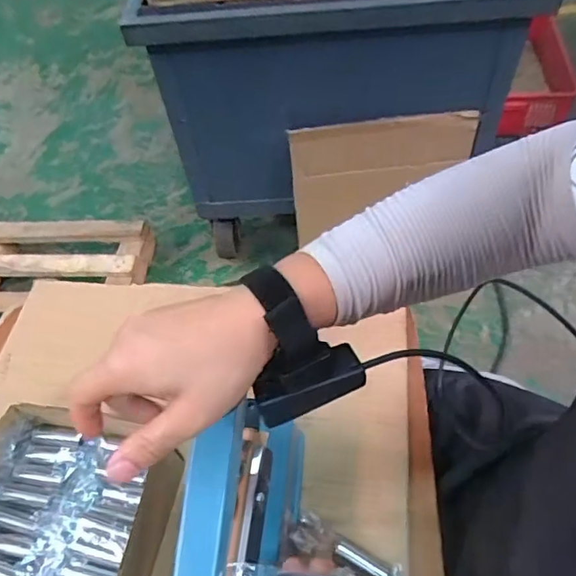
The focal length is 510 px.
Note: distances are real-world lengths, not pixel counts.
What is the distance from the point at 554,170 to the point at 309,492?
0.342 meters

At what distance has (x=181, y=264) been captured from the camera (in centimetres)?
137.8

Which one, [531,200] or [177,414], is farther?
[531,200]

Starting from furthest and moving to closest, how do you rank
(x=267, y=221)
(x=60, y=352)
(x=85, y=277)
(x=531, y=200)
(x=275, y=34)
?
(x=267, y=221), (x=85, y=277), (x=275, y=34), (x=60, y=352), (x=531, y=200)

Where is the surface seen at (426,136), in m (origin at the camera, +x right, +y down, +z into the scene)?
(0.288, -0.315, 1.066)

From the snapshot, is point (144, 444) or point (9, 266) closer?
point (144, 444)

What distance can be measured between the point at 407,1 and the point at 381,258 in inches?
29.68

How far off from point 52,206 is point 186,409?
5.126 ft

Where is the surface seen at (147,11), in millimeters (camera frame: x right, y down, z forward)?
(-243, -478, 903)

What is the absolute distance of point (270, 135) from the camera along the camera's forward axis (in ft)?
3.658

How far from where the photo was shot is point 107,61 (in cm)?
224.8

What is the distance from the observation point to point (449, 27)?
900 millimetres

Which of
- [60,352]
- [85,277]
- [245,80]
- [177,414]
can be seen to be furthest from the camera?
[85,277]

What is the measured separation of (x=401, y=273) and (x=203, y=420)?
5.70 inches

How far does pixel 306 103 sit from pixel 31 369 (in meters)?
0.748

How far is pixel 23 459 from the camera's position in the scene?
1.509 feet

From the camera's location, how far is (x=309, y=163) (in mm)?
1089

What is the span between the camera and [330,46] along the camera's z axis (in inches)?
36.66

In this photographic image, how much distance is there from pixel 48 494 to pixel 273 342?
0.302 metres

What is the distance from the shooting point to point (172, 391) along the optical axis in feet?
0.909

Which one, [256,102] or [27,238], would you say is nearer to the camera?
[256,102]

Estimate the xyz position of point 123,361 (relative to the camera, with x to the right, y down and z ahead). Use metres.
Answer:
(-0.090, 0.041, 0.276)

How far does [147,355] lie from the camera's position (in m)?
0.275
